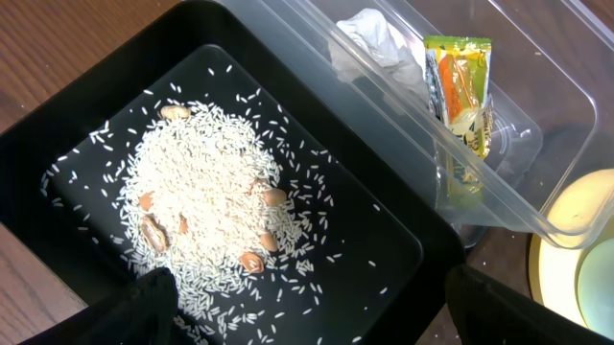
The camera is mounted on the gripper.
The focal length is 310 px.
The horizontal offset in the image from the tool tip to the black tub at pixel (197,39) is 3.4 inches left.
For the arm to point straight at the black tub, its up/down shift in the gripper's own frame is 2.4 inches up.
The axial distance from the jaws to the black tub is 7.5 inches.
